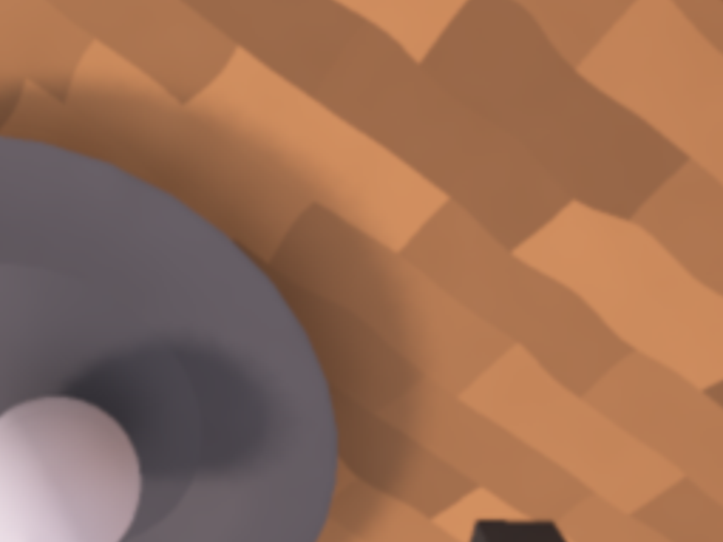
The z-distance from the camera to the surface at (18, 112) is 246 millimetres.
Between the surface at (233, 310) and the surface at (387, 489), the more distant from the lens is the surface at (387, 489).
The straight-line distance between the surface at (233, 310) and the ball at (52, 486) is 88 millimetres.
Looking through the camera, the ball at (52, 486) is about 237 millimetres away.
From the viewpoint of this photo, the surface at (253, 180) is 264 millimetres away.
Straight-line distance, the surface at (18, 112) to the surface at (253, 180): 85 millimetres.
